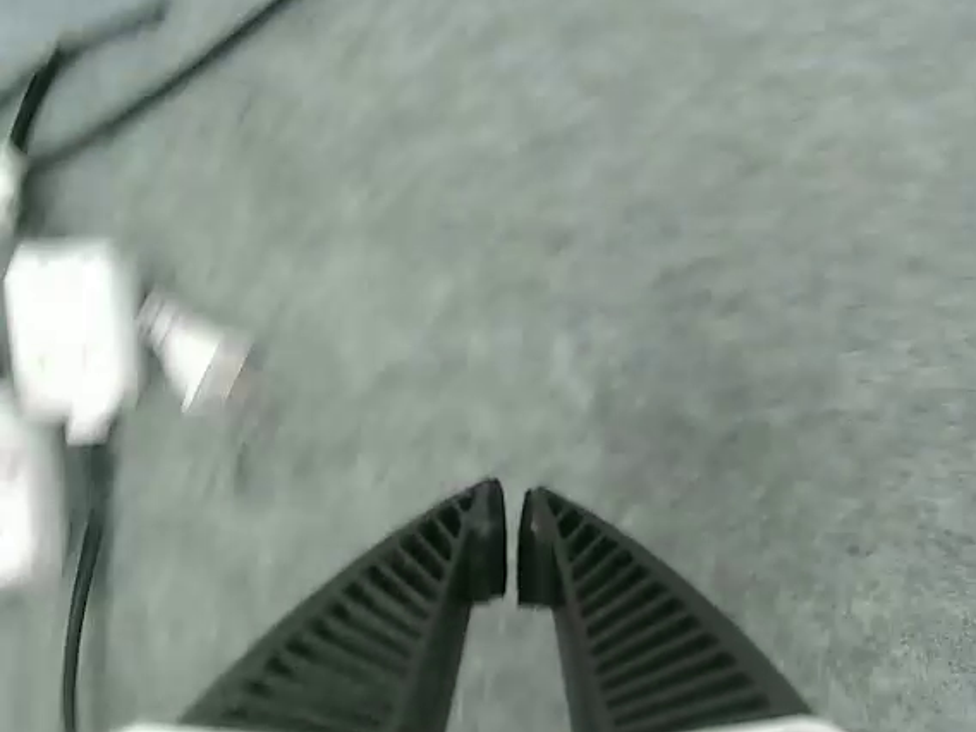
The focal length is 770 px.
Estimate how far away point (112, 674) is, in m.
0.234
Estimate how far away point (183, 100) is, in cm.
28.6
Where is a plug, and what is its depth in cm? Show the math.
Position in the image: (203, 354)
Opposite edges: (143, 336), (240, 388)
Apparent span = √((240 − 143)² + (388 − 336)²) = 110 px
Physical span ≈ 3.5 cm
Depth = focal length × physical span / apparent span = 770 × 3.5 / 110 = 24.5 cm
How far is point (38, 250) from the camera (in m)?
0.263
